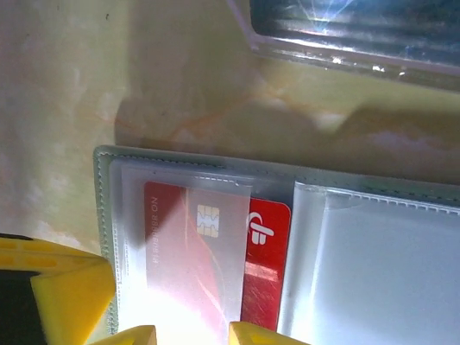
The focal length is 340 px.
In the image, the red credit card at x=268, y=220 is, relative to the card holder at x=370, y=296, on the left.
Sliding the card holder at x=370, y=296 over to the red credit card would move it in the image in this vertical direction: up.
